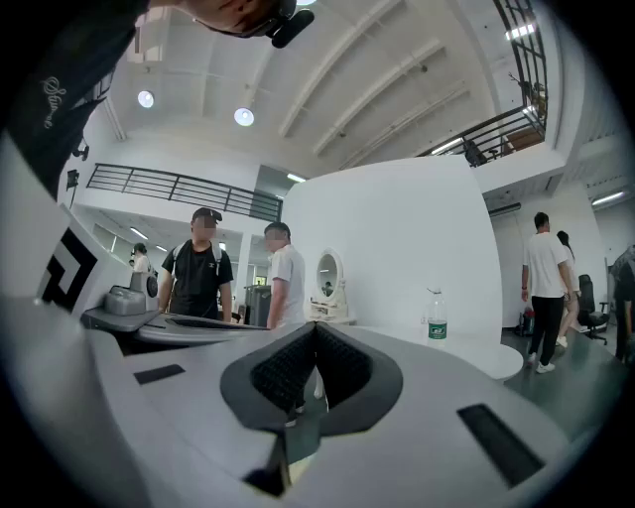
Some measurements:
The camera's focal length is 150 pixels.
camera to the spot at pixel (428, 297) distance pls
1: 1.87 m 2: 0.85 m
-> 2: 0.85 m
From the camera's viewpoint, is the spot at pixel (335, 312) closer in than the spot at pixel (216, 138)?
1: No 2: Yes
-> 2: Yes
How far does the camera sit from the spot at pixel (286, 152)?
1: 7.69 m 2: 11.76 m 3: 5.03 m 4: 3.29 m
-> 4: 3.29 m
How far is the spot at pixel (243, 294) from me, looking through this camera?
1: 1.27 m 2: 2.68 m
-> 2: 2.68 m
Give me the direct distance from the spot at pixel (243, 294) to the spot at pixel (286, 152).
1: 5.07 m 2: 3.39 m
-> 2: 3.39 m
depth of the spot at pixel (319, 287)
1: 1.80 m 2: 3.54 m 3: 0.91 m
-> 1: 1.80 m
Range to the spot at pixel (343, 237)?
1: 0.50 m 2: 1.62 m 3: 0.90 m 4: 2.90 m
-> 2: 1.62 m
